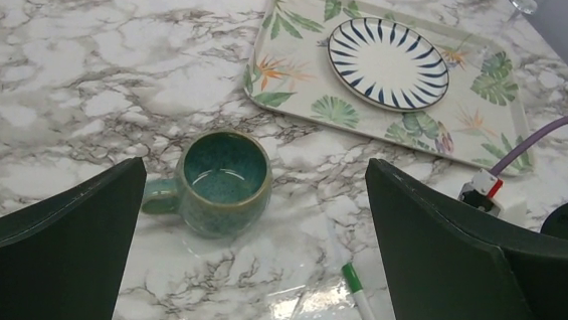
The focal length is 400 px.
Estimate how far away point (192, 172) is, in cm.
45.5
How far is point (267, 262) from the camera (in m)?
0.433
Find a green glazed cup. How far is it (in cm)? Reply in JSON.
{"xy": [219, 188], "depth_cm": 46.4}
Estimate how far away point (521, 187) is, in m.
0.558
